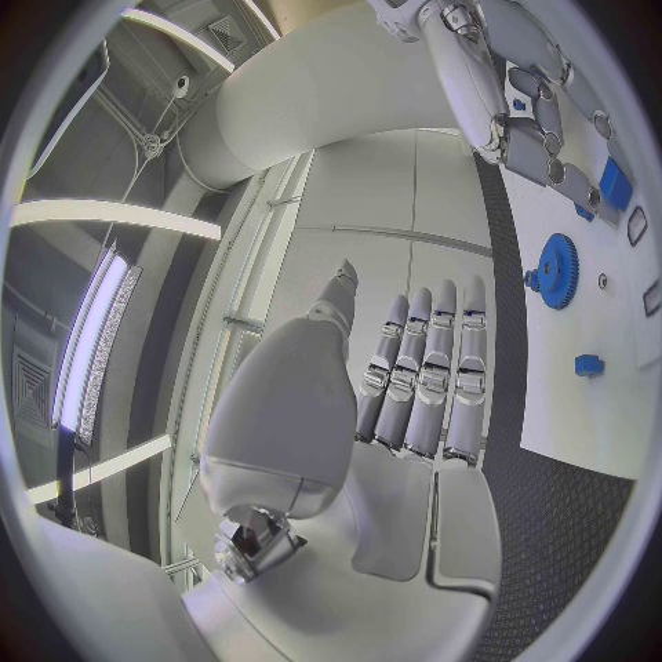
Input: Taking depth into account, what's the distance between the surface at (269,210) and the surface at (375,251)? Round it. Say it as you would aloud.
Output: One hundred fifty-eight centimetres
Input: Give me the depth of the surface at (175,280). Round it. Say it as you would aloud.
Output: One hundred sixty-one centimetres
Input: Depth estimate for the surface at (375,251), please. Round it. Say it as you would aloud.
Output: One hundred five centimetres
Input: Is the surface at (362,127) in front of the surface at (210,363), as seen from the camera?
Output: Yep
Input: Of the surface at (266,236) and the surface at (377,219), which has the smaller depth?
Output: The surface at (377,219)
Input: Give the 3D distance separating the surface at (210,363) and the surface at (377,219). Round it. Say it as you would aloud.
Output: One hundred eighty-five centimetres
